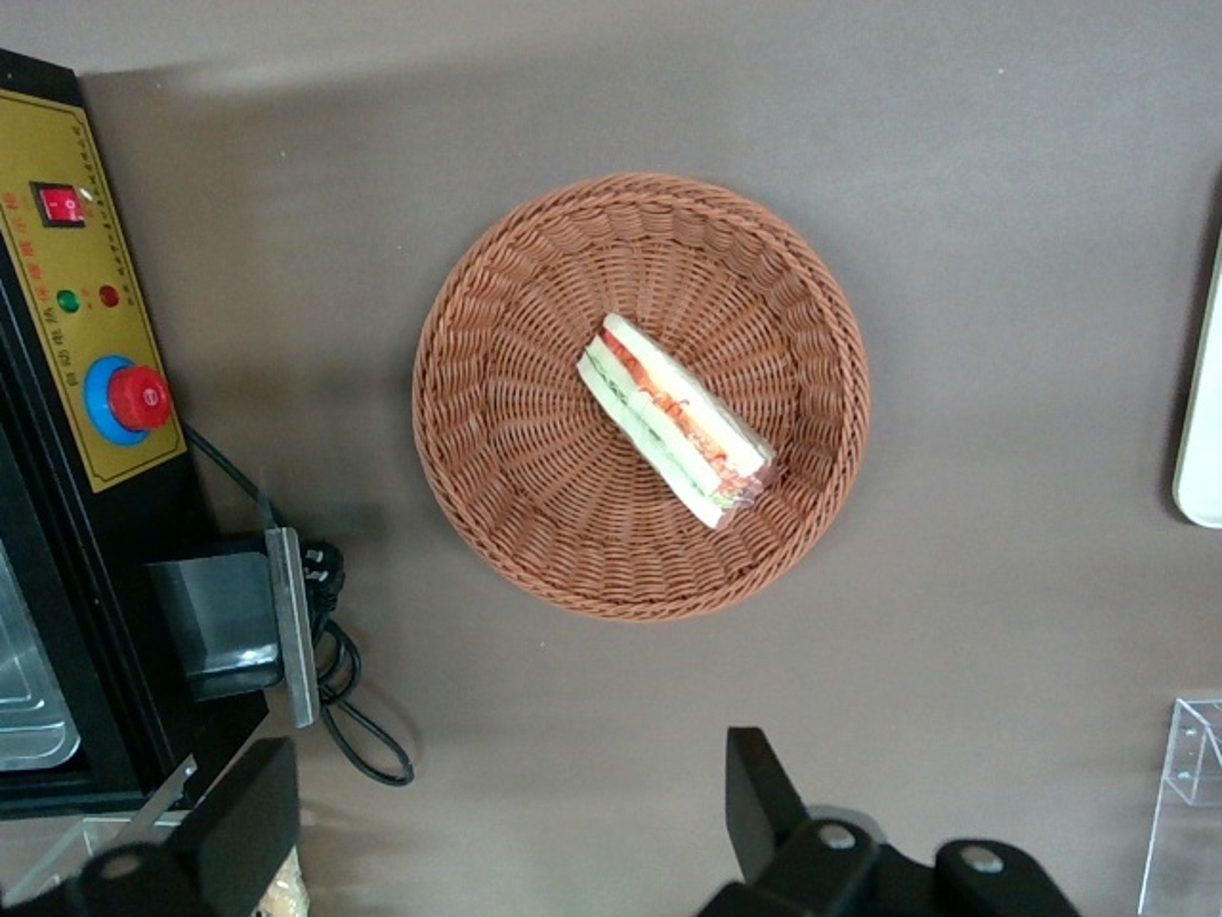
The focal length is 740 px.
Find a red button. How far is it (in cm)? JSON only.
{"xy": [109, 297], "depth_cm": 48.5}
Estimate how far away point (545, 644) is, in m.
0.596
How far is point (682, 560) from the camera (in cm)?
53.7
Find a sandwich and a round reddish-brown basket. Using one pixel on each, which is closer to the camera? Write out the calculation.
Sandwich: pixel (673, 423), depth ≈ 43.8 cm
Round reddish-brown basket: pixel (516, 497), depth ≈ 53.9 cm
Comparison: 43.8 < 53.9
Closer to the camera: sandwich
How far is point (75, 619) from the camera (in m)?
0.443
